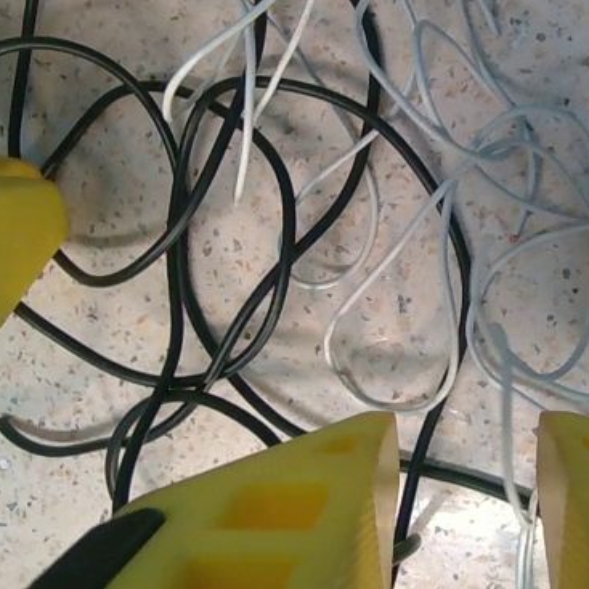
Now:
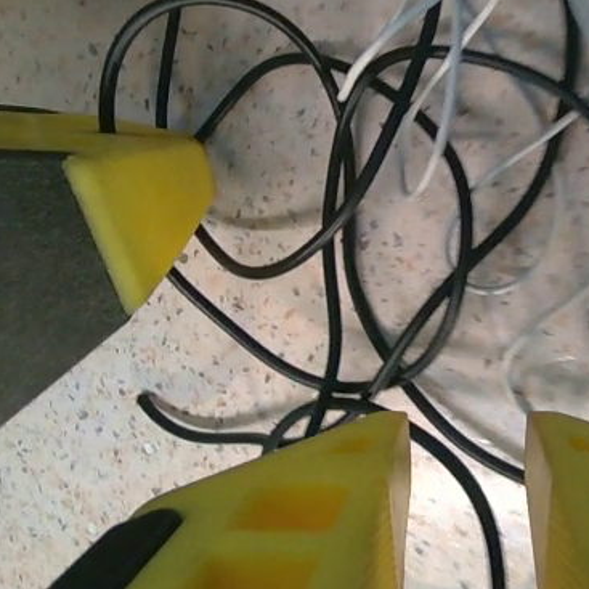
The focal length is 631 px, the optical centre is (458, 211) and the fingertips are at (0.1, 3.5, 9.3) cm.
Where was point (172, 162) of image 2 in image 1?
[20, 196]
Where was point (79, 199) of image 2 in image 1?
out of view
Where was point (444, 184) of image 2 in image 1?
[276, 193]
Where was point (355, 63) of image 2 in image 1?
[196, 89]
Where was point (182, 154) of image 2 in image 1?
[29, 189]
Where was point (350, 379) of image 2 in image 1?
[189, 373]
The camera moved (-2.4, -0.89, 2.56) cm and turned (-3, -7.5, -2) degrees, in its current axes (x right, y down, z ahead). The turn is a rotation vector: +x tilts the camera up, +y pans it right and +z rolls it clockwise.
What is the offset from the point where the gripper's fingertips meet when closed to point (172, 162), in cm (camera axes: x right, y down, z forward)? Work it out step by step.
Match in image 1: (20, 196)
Lens distortion: too large to triangulate
Depth ≈ 13.7 cm
Right of the camera = (x - centre x) * depth / focal length = (172 - 458) * 13.7 / 631 = -6.2 cm
Down from the camera = (y - centre y) * depth / focal length = (162 - 211) * 13.7 / 631 = -1.1 cm
From the fingertips = (right, down, depth) - fingertips = (-6.2, -1.1, 13.7) - (0.1, 3.5, 9.3) = (-6.3, -4.6, 4.4) cm
Would closing now pinch that exact spot? no
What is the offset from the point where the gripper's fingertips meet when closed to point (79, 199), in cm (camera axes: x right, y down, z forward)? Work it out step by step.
Match in image 1: out of view, so can't triangulate
Depth ≈ 11.5 cm
Right of the camera = (x - centre x) * depth / focal length = (79 - 458) * 11.5 / 631 = -6.9 cm
Down from the camera = (y - centre y) * depth / focal length = (199 - 211) * 11.5 / 631 = -0.2 cm
From the fingertips = (right, down, depth) - fingertips = (-6.9, -0.2, 11.5) - (0.1, 3.5, 9.3) = (-7.0, -3.7, 2.2) cm
Would closing now pinch that exact spot? no
